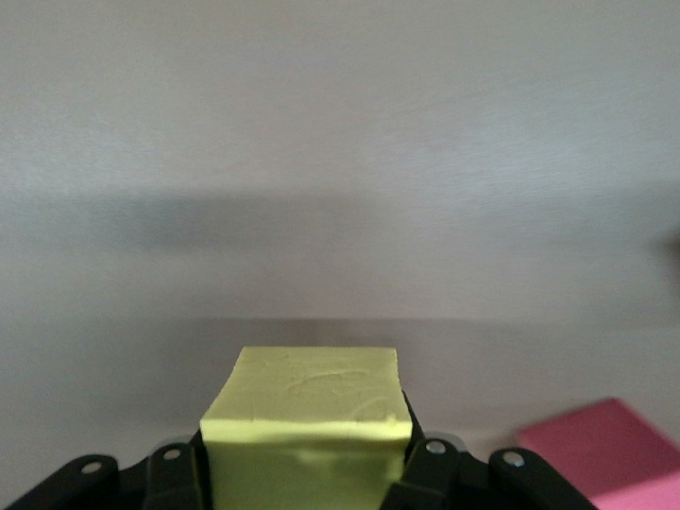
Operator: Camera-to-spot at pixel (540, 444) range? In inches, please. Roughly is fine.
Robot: 9
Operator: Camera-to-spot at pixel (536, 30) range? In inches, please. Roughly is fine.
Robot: 8
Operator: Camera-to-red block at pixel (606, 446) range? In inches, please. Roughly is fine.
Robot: 8
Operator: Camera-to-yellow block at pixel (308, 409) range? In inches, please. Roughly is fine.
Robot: 5
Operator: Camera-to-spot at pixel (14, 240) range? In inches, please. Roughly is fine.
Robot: 9
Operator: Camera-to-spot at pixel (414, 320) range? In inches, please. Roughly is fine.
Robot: 9
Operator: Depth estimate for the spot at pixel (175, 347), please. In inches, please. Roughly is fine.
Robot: 9
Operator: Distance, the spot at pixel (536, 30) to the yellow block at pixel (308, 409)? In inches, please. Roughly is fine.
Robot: 8
